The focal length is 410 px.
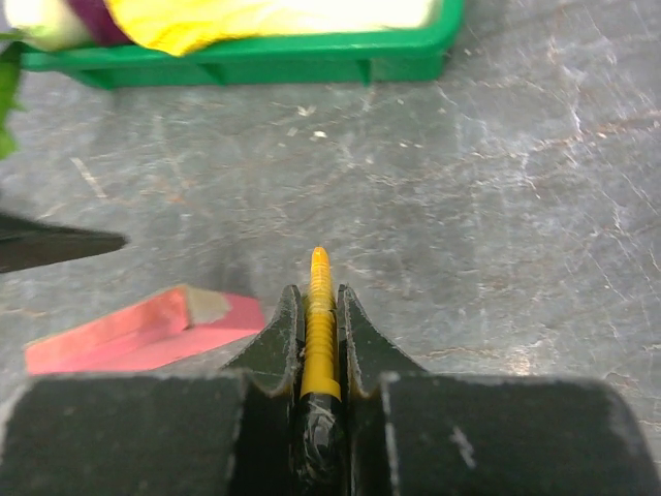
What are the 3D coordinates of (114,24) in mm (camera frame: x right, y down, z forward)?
(-149, -156, 278)

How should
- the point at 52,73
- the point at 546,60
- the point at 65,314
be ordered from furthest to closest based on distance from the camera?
the point at 52,73 > the point at 65,314 > the point at 546,60

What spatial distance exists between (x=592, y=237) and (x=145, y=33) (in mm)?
297

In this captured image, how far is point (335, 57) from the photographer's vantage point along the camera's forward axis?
9.75 inches

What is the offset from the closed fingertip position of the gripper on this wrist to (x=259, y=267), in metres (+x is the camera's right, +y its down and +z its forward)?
(-0.049, -0.004, 0.153)

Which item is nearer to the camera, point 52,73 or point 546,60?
point 546,60

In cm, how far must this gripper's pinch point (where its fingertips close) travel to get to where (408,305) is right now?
12.6

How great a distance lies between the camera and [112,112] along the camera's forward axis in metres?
0.382

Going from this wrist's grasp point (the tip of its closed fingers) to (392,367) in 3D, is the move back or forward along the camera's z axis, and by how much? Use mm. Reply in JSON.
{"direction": "back", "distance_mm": 70}

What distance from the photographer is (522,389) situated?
1.33 inches

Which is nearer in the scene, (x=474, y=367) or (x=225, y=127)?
(x=474, y=367)

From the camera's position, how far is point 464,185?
0.263m

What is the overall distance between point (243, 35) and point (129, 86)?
0.179m

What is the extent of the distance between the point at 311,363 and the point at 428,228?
18.6 cm

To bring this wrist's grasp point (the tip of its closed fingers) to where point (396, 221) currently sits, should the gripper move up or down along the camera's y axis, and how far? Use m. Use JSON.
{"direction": "up", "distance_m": 0.036}

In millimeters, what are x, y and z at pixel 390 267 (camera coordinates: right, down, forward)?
(41, 12, 270)

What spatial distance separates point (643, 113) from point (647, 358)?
0.141m

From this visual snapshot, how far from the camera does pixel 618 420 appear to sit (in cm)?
3.2

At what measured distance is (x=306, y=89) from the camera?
1.032 feet

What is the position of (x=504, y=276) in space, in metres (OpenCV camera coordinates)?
(0.107, 0.017, 0.246)

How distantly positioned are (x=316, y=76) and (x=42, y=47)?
225mm

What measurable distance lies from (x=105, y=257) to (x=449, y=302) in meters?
0.292

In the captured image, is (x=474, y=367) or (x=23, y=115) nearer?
(x=474, y=367)

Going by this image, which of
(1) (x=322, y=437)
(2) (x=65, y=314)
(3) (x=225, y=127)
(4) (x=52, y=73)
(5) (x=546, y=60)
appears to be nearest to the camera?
(1) (x=322, y=437)

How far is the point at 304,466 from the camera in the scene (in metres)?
0.079

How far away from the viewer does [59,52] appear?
1.068 feet

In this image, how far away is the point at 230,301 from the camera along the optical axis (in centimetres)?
26.7
